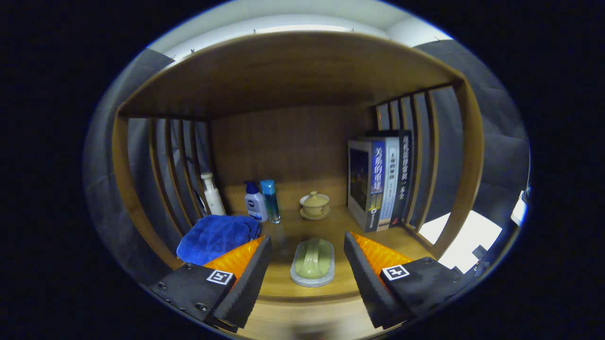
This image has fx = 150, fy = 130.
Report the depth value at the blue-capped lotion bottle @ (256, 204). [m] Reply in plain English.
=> Roughly 0.421 meters.
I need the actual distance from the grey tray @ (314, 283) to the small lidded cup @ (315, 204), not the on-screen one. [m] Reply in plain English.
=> Straight line: 0.252 meters.
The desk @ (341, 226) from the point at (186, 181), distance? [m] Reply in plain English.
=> Somewhere around 0.435 meters.
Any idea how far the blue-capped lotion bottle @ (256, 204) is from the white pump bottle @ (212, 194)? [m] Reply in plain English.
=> I get 0.136 meters.
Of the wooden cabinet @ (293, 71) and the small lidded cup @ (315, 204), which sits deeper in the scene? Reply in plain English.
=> The small lidded cup is the farther one.
